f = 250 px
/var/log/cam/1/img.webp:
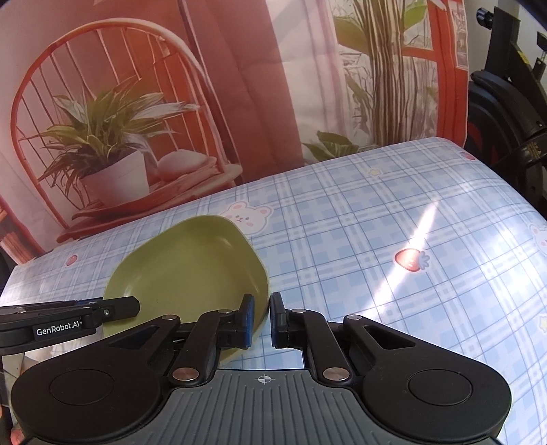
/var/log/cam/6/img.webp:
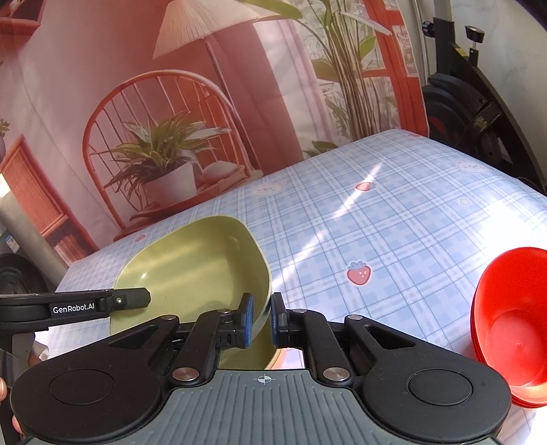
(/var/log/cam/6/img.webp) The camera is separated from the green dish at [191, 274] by 0.213 m.
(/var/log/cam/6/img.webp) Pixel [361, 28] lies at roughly 0.462 m from the camera.
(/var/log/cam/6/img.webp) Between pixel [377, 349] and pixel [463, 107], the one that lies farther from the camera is pixel [463, 107].
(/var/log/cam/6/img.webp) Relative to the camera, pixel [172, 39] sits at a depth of 0.421 m.
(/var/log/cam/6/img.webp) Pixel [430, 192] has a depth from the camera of 0.297 m.
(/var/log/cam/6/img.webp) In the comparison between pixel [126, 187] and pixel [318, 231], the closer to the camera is pixel [318, 231].
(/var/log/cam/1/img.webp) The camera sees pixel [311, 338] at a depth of 0.074 m.
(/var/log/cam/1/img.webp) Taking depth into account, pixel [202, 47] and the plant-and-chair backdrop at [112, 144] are 0.216 m apart.
